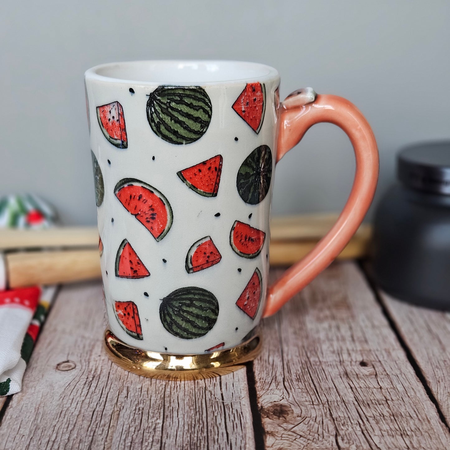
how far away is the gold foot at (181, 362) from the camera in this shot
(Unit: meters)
approx. 0.360 m
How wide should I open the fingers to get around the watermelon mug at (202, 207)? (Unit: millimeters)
approx. 133 mm
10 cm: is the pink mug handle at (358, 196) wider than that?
no
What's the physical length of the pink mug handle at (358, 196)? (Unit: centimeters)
approx. 9.7 cm
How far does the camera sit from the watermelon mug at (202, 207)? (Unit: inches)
approx. 13.2 in
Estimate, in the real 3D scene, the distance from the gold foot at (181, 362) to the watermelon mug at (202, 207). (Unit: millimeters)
approx. 72 mm
